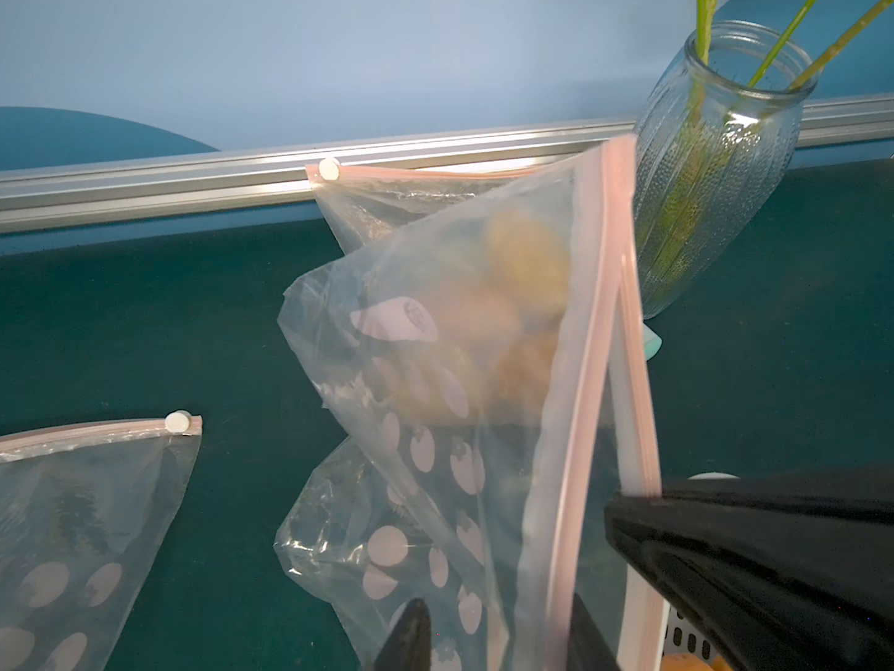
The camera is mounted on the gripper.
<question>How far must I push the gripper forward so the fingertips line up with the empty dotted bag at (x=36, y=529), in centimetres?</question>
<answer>approximately 12.5 centimetres</answer>
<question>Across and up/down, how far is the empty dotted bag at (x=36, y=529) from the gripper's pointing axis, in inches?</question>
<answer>11.3 inches to the left, 4.6 inches down</answer>
